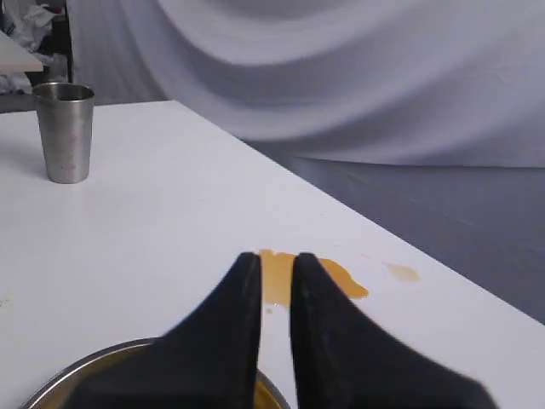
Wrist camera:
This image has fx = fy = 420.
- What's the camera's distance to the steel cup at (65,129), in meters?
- 0.644 m or so.
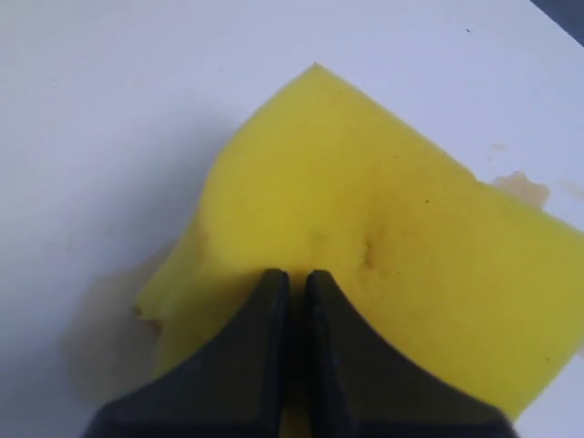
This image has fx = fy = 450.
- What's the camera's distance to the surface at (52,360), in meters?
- 0.159 m or so.
